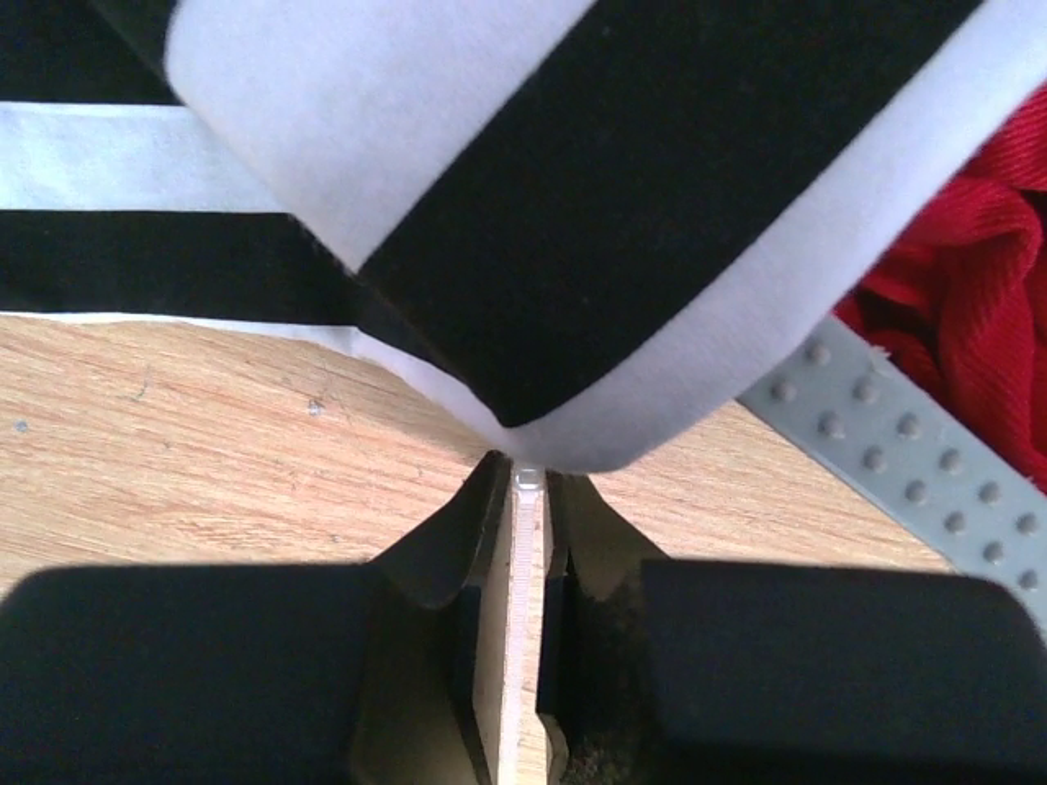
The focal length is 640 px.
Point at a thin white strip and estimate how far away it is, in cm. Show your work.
Location: (71, 156)
Endpoints: (142, 209), (143, 106)
Apparent size = sqrt((143 - 142)**2 + (209 - 106)**2) = 103 px
True size ~ 1.8 cm
Distance from the camera = focal length * true size / apparent size = 640 * 1.8 / 103 = 11.2 cm
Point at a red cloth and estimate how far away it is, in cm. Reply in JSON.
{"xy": [954, 301], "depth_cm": 10.0}
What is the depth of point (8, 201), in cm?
11.8
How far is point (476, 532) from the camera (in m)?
0.094
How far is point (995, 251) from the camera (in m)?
0.098
